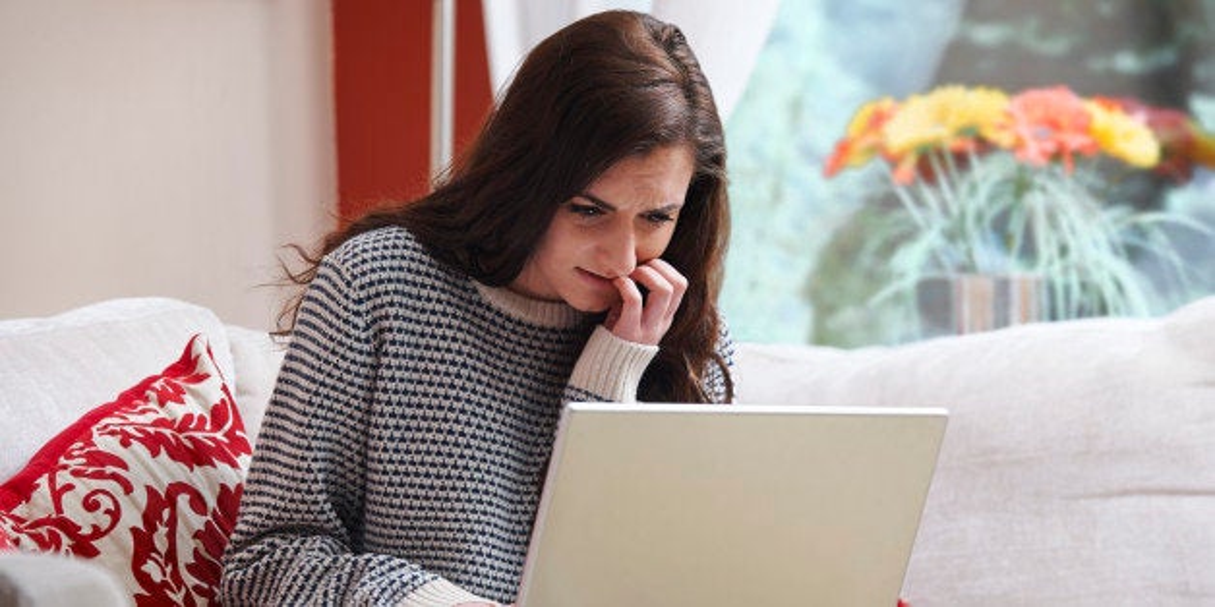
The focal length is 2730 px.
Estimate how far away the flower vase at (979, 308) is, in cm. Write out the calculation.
Endpoints: (917, 305), (1042, 300)
Physical span ~ 21.8 cm
Apparent span = sqrt((1042 - 917)**2 + (305 - 300)**2) = 125 px
Depth = focal length * physical span / apparent span = 2730 * 21.8 / 125 = 476.1 cm
